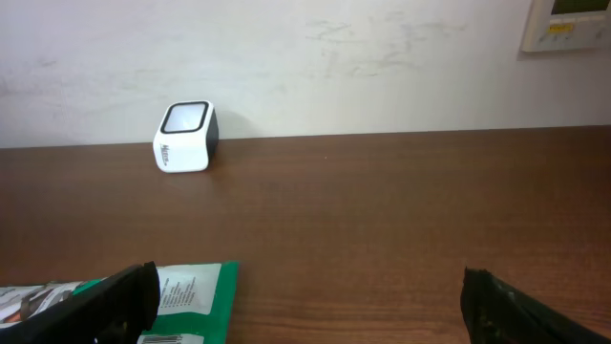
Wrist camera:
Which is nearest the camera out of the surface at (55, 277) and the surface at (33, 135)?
The surface at (55, 277).

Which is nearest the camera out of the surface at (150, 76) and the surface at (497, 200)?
The surface at (497, 200).

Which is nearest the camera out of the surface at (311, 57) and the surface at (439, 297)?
The surface at (439, 297).

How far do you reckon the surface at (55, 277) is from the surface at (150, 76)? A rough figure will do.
0.40 meters.

